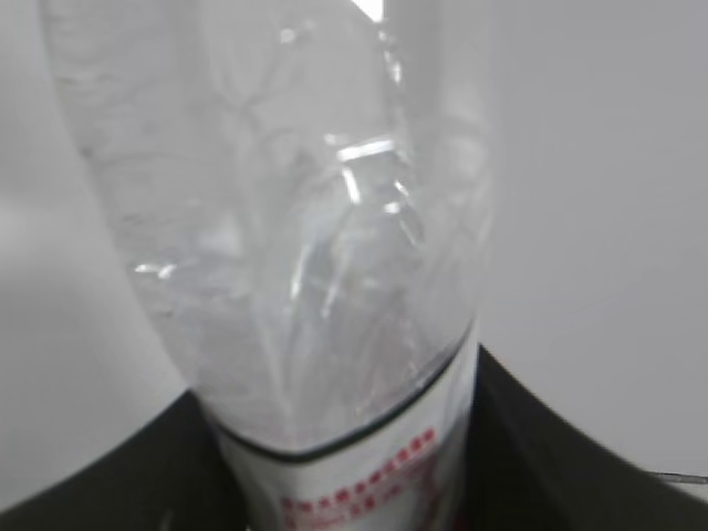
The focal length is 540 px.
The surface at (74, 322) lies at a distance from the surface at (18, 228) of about 6.2 cm.
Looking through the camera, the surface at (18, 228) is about 27.8 cm away.
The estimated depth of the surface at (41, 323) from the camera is 28.9 cm.
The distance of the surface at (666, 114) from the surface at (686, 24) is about 4.6 cm.
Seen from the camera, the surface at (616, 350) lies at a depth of 31.6 cm.
